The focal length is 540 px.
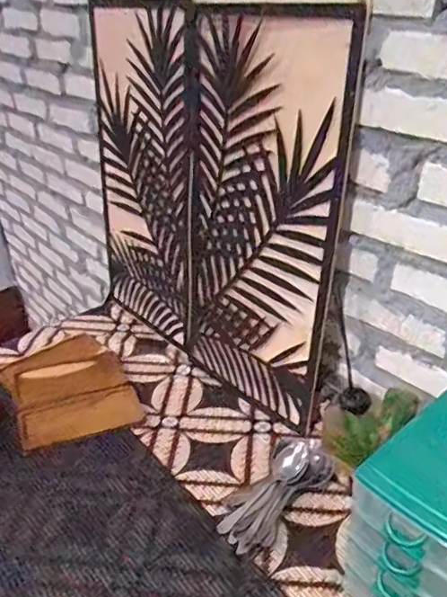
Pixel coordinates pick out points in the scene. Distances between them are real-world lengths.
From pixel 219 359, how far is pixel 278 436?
204 millimetres

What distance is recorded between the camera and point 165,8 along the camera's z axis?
0.871m

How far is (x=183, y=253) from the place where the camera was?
1020mm

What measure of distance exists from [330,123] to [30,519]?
688 mm

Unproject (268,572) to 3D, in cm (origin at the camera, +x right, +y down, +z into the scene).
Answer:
(5.8, 34.8, 66.5)

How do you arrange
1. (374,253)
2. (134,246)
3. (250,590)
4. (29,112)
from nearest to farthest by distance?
(250,590) < (374,253) < (134,246) < (29,112)

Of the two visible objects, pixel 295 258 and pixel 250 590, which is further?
pixel 295 258

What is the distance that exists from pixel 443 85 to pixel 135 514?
0.664 metres

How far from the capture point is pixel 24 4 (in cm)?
148.6

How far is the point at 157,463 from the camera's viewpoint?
0.842m

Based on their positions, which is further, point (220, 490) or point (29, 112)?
point (29, 112)

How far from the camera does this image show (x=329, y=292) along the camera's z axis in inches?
30.58

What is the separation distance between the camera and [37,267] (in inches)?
90.33

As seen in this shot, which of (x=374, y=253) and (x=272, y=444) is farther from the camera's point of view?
(x=272, y=444)

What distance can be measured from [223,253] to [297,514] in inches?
17.15

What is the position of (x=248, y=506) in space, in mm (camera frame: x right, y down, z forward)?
(35, 293, 741)

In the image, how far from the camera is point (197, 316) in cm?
105.3

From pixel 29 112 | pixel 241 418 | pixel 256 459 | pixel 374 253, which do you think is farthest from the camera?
pixel 29 112

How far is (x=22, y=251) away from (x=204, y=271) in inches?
59.88

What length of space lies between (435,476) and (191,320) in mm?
601

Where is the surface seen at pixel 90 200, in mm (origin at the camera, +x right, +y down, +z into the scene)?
(-345, -250, 1423)

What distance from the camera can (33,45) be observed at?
4.877 ft

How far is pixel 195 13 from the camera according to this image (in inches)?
32.31
